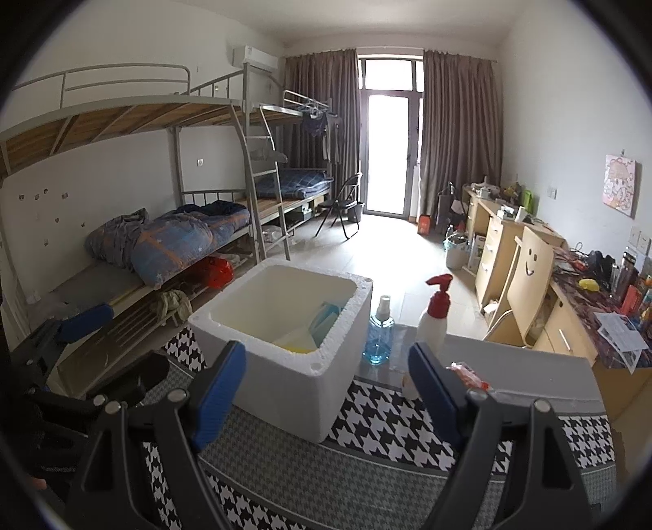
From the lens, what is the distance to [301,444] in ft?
0.898

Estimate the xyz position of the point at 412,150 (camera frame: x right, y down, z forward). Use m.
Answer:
(1.257, -1.863, 3.158)

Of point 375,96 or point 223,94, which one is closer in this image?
point 223,94

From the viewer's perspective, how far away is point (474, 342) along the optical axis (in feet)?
1.409

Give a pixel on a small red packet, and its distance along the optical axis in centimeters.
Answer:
(468, 374), 33.6 centimeters

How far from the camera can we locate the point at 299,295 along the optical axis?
0.366 m

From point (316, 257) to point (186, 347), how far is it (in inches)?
82.51

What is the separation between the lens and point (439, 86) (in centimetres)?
241.9

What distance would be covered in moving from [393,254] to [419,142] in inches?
73.96

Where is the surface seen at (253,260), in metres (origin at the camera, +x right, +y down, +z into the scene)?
(-0.702, -0.169, 2.341)

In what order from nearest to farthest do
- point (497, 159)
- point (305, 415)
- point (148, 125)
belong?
point (305, 415) → point (148, 125) → point (497, 159)

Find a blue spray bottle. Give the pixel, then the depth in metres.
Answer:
(380, 338), 0.380 metres

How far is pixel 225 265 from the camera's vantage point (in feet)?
5.984

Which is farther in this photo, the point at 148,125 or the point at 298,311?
the point at 148,125

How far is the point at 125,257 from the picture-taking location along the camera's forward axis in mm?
1244

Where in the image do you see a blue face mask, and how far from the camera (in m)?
(327, 315), 0.339 m

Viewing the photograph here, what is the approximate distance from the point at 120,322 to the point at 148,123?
1.520m

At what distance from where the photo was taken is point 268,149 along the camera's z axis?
1.839 metres

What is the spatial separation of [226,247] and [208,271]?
67.1cm

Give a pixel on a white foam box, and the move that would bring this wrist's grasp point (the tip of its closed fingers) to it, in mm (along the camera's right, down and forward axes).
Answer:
[285, 383], offset (-39, 63, 88)

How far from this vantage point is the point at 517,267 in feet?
3.280
